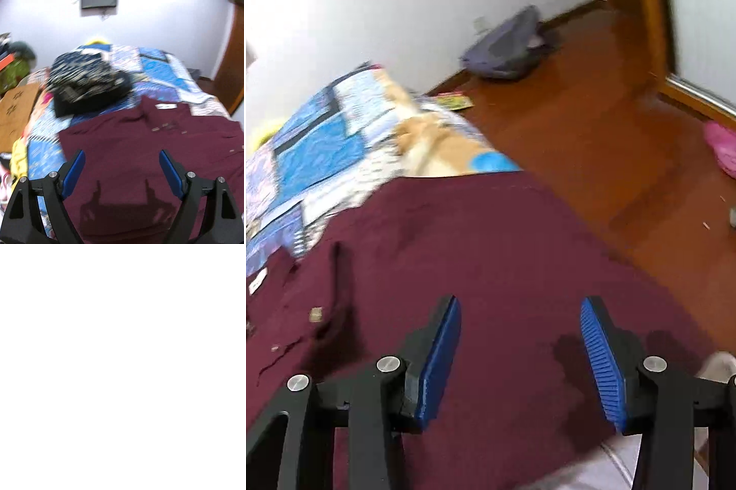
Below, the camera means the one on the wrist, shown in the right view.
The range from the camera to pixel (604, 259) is 21.5 centimeters.
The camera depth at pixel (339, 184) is 49.4 centimeters.
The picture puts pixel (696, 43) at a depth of 65.0 centimeters.
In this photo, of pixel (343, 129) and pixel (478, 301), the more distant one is pixel (343, 129).
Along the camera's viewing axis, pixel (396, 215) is 26.5 centimeters out.
